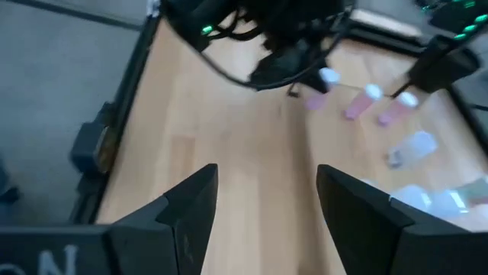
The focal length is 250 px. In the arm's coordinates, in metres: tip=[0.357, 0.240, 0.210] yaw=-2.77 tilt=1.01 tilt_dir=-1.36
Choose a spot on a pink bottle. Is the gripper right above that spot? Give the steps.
Pink bottle: pixel (371, 95)
Spot straight below the gripper: (206, 264)
Gap right in the picture ~ 0.213 m
Gap up in the picture ~ 0.215 m
Picture right, in the arm's axes = (cos(yaw), sin(yaw)) = (cos(-2.77), sin(-2.77)) = (-0.932, -0.363)
Picture up, in the arm's axes = (-sin(yaw), cos(yaw)) = (0.363, -0.932)
Move = gap right * picture right + gap up * picture up = 0.213 * (-0.932, -0.363) + 0.215 * (0.363, -0.932) = (-0.120, -0.278) m
Goal = tip + move = (0.357, 0.240) + (-0.120, -0.278) = (0.237, -0.038) m
Length of the move = sqrt((-0.120)**2 + (-0.278)**2) = 0.303 m
Lined up (within 0.02 m)? 0.303 >= 0.02, so no
